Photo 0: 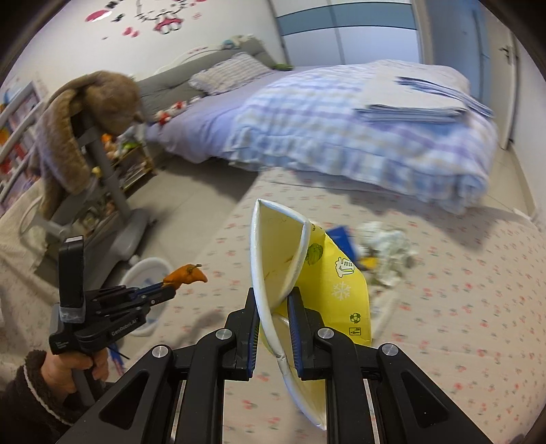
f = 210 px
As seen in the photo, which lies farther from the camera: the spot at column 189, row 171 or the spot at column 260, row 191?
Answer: the spot at column 189, row 171
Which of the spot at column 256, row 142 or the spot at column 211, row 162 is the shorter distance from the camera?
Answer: the spot at column 256, row 142
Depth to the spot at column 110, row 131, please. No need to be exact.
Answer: 0.61 m
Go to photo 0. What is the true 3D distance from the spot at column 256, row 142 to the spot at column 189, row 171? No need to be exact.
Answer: 1.05 m
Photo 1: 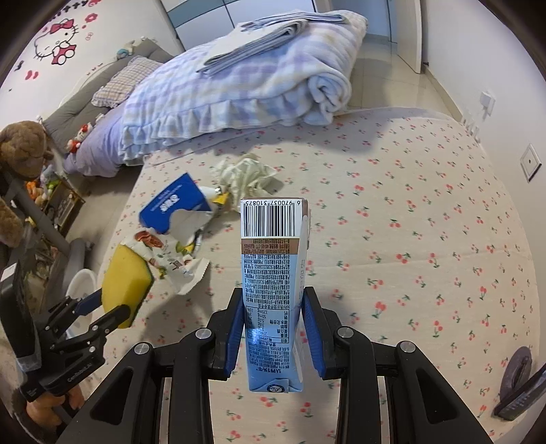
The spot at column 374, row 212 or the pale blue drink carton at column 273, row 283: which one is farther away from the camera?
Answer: the spot at column 374, row 212
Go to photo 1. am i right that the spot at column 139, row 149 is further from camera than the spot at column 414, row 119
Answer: yes
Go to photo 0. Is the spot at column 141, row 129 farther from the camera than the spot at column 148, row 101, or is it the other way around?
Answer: the spot at column 141, row 129
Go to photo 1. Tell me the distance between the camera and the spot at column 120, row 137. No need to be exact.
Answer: 0.46 m
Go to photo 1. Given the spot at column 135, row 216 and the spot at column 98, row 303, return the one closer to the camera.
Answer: the spot at column 98, row 303
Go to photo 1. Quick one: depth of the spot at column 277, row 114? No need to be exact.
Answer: 0.31 m
